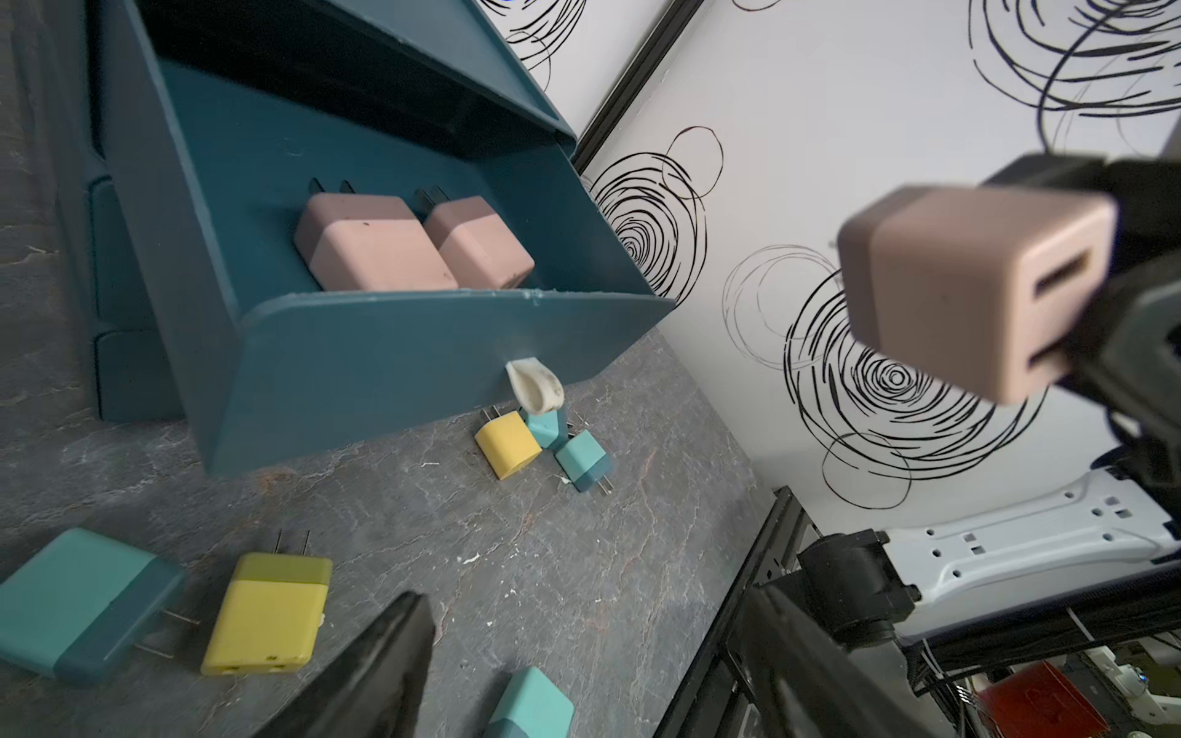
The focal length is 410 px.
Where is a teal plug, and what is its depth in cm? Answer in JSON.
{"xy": [535, 711], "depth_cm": 24.4}
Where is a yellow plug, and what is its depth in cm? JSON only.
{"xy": [272, 606], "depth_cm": 19.6}
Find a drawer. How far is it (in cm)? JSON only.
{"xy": [305, 370], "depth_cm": 9.0}
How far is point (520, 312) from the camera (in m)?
0.127
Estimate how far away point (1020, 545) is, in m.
0.354
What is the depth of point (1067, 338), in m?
0.090
